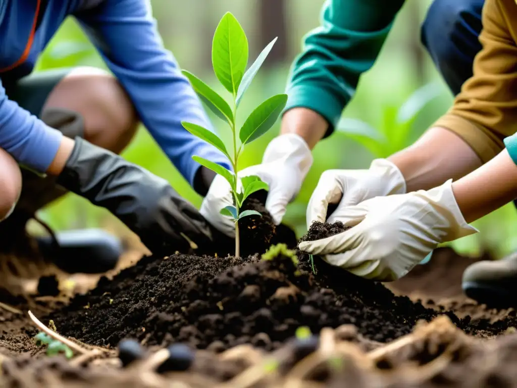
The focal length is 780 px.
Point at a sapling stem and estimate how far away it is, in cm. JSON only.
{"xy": [227, 111], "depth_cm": 79.5}
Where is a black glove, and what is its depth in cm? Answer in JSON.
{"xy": [134, 199], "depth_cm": 99.9}
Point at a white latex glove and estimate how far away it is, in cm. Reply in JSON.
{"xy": [393, 232], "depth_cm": 79.6}
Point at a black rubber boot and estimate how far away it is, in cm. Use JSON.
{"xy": [82, 251], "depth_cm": 131.3}
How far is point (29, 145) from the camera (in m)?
0.96
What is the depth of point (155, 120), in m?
1.13
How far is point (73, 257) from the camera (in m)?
1.30
